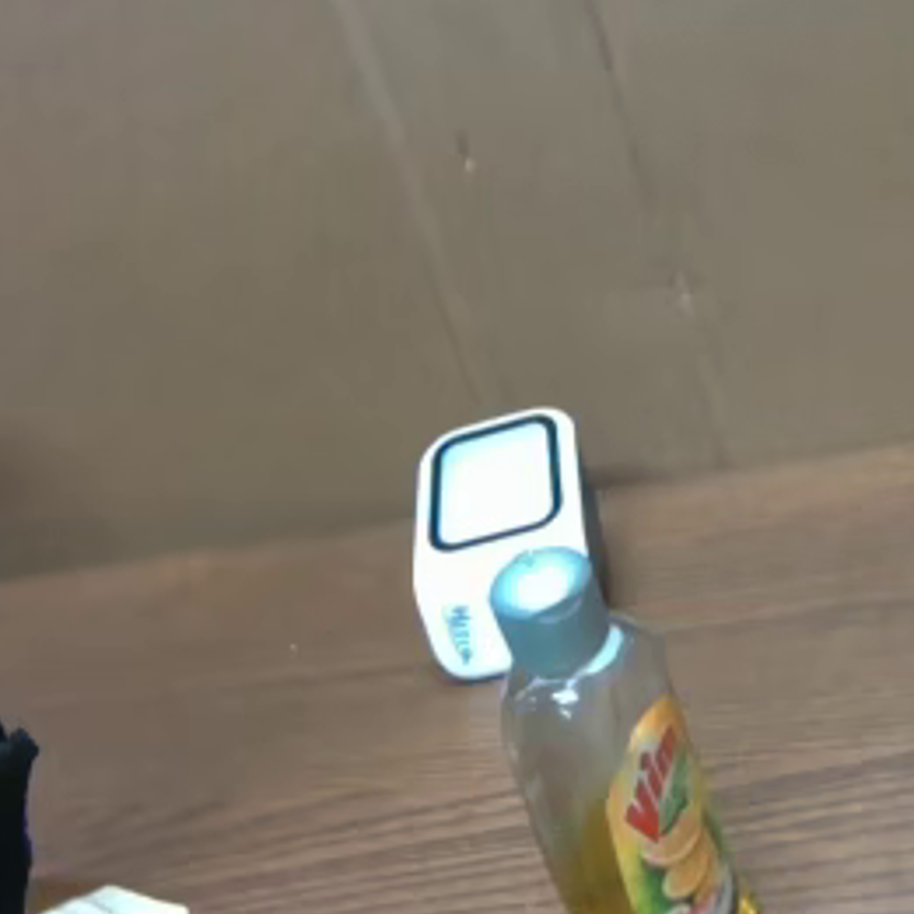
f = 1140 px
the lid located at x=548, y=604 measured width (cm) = 2.9
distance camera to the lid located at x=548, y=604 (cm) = 31.5
